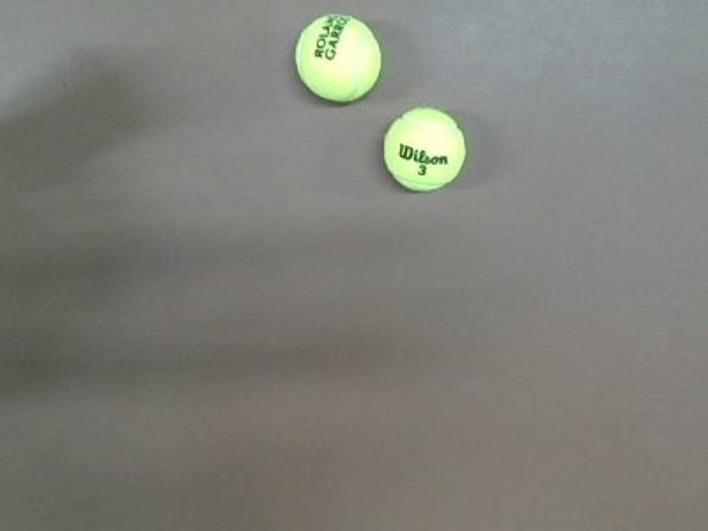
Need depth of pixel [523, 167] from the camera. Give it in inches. 23.8 inches
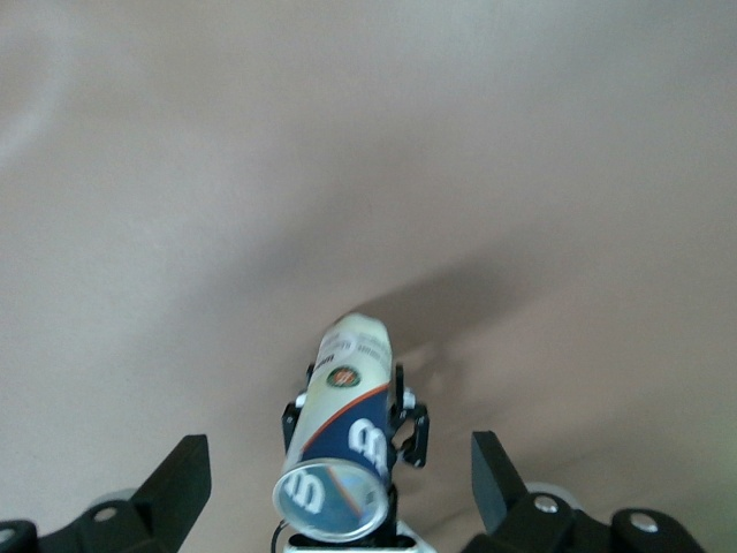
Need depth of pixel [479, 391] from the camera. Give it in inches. 19.7 inches
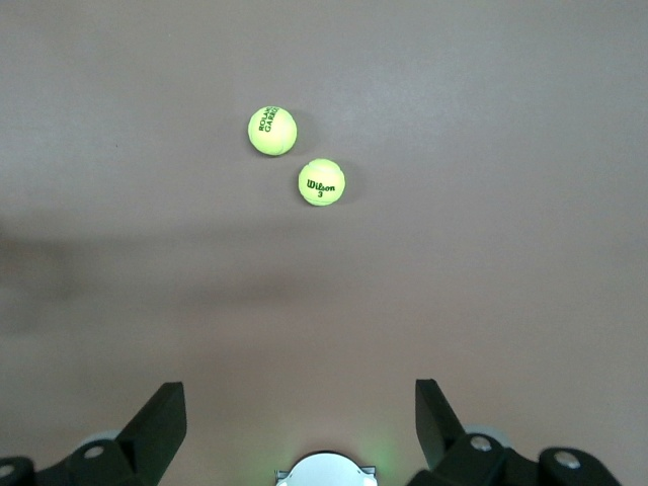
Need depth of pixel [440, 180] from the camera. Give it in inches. 23.9 inches
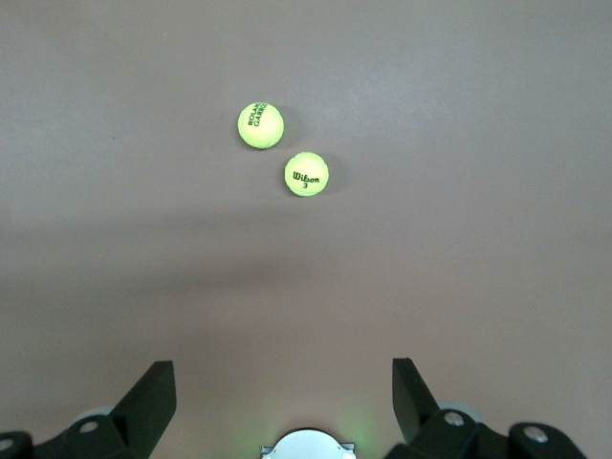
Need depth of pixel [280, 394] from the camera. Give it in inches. 27.5 inches
